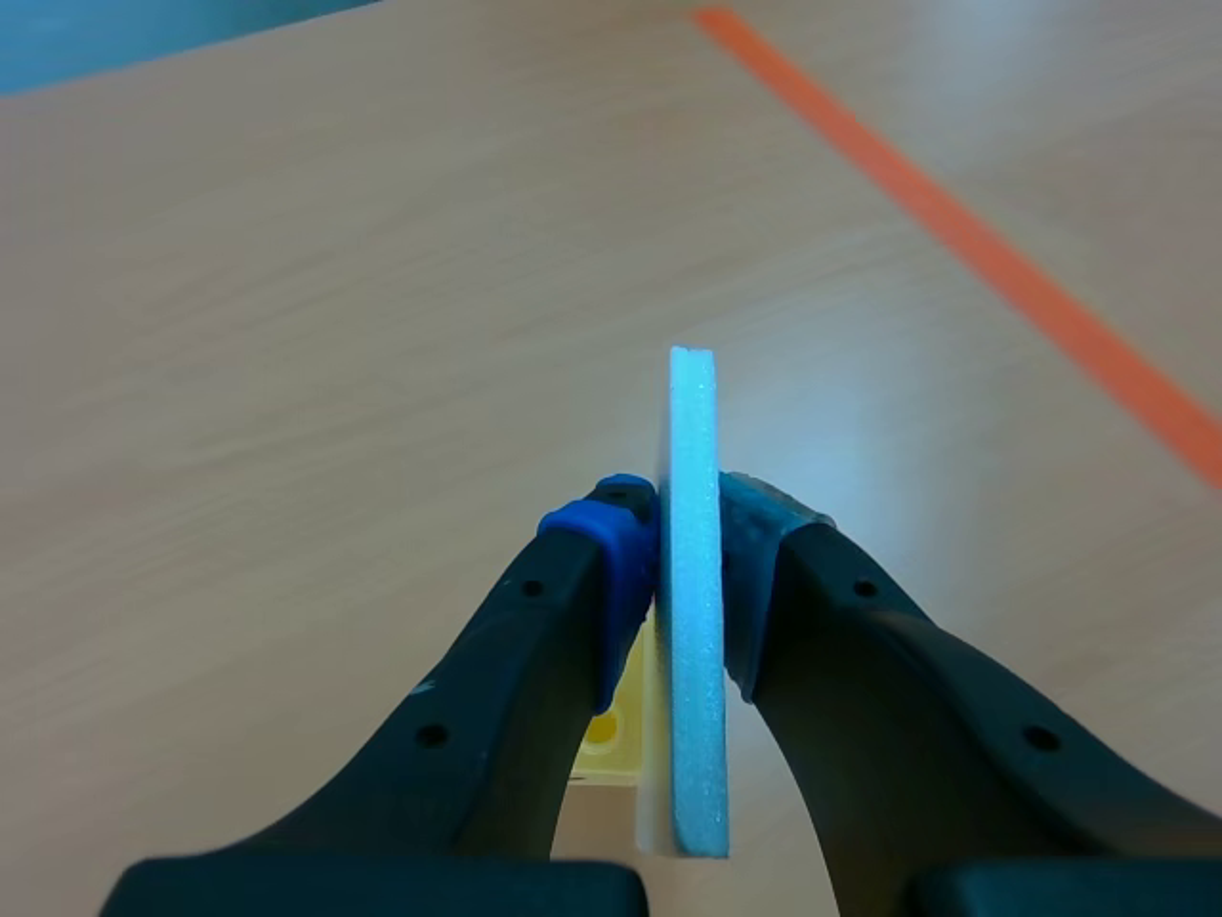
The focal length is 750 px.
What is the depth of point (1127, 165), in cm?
28.4
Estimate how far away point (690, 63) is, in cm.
33.6
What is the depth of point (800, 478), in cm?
21.1
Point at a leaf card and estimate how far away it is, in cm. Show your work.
Position in the image: (694, 449)
Opposite edges: (682, 348), (682, 856)
Size in the image = 856 - 348 = 508 px
Physical size ~ 7.0 cm
Depth = focal length * physical size / size in the image = 750 * 7.0 / 508 = 10.3 cm
